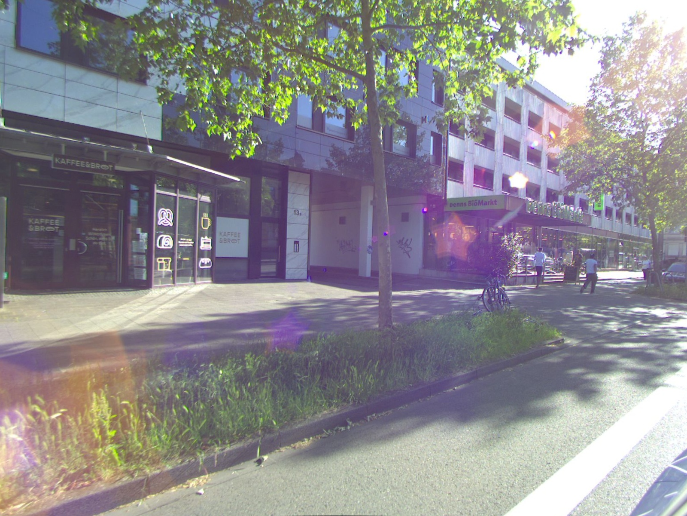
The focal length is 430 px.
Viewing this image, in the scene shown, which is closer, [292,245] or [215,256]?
[215,256]

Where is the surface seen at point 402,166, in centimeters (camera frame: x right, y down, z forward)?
(275, -408, 1978)

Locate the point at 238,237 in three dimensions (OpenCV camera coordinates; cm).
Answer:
(-388, -73, 1564)

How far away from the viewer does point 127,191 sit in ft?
38.0

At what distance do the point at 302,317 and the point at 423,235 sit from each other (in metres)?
15.3

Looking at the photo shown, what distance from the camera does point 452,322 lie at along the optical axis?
7592 mm

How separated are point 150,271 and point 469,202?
15.5 m

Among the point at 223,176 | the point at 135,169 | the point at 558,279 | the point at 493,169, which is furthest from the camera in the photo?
the point at 493,169

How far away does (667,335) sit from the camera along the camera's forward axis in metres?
8.67

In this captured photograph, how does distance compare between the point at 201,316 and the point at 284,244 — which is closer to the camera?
the point at 201,316

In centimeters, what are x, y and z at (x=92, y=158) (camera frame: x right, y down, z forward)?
(-595, -228, 1001)

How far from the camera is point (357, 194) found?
26.3 m

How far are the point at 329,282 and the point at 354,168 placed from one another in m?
4.81

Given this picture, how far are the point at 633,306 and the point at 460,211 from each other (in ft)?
37.3

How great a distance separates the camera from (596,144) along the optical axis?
827 inches

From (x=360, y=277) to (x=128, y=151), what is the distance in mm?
11715

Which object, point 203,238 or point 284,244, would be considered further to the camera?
point 284,244

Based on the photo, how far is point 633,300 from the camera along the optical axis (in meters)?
14.8

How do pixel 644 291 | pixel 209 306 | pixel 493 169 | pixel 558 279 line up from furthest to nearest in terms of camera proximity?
pixel 493 169 → pixel 558 279 → pixel 644 291 → pixel 209 306

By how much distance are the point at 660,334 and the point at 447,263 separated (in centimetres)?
1336

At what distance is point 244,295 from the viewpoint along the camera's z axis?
11.5 m

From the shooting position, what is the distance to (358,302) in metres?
11.3

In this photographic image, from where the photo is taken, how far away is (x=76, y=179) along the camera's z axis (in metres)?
12.8
